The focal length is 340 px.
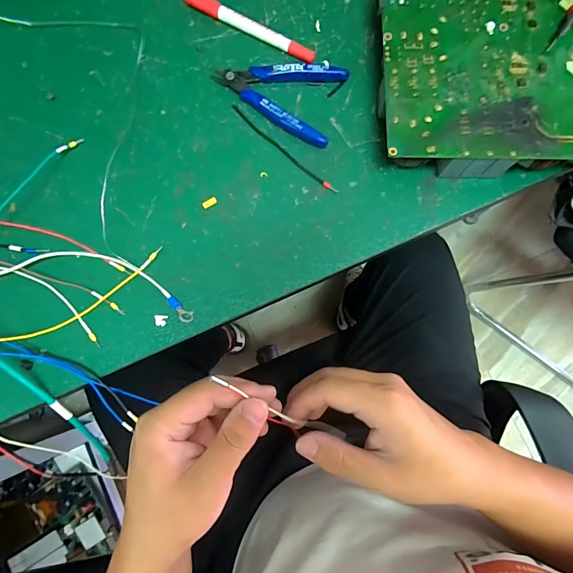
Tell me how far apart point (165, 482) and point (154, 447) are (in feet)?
0.07

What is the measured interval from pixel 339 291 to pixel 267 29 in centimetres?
76.4

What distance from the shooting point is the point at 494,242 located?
3.812 feet

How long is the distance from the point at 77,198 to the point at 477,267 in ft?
3.87

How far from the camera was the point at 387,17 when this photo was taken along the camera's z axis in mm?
321

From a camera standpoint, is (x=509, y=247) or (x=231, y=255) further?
(x=509, y=247)

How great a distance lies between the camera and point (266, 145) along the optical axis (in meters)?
0.33

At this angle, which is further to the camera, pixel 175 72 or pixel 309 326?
pixel 309 326

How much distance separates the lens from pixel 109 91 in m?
0.34

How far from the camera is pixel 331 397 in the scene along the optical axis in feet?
0.74

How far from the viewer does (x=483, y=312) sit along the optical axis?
3.539 ft

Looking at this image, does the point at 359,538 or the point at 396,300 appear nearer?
the point at 359,538

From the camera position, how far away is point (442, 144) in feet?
0.96

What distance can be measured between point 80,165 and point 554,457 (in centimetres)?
60.3

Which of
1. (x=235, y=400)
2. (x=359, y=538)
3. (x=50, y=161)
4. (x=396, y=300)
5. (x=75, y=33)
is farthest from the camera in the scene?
(x=396, y=300)

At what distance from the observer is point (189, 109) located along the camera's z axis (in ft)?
1.10

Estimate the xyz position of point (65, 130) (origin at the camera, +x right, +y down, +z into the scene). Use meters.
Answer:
(-0.209, -0.147, 0.336)

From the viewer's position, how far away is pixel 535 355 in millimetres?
1069

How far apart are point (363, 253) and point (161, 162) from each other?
0.20 meters

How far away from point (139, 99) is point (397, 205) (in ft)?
0.85

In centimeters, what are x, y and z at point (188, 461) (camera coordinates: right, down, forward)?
(-6.0, 10.8, 20.5)

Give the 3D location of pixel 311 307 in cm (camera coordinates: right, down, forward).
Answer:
(7.7, 6.9, 106.8)

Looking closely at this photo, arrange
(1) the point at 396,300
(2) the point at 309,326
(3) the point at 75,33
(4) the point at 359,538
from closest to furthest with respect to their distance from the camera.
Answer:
1. (4) the point at 359,538
2. (3) the point at 75,33
3. (1) the point at 396,300
4. (2) the point at 309,326
